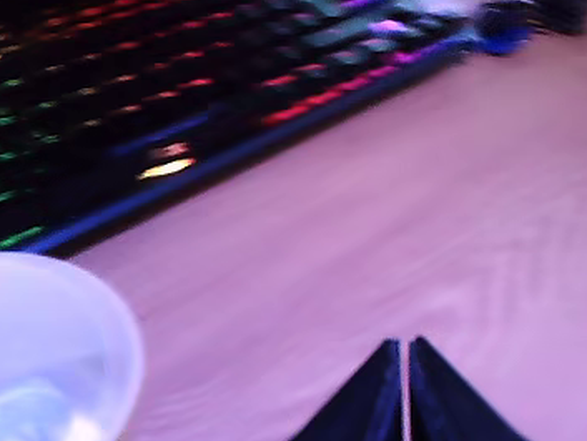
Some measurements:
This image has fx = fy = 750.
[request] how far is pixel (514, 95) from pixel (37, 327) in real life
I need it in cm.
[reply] 32.8 centimeters
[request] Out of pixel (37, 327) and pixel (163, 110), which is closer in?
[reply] pixel (37, 327)
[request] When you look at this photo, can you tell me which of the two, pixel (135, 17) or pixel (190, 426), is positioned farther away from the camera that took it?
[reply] pixel (135, 17)
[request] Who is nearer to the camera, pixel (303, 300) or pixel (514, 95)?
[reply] pixel (303, 300)
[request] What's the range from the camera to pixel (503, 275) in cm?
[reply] 35.4 centimeters
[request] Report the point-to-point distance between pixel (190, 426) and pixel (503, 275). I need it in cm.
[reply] 16.2 centimeters
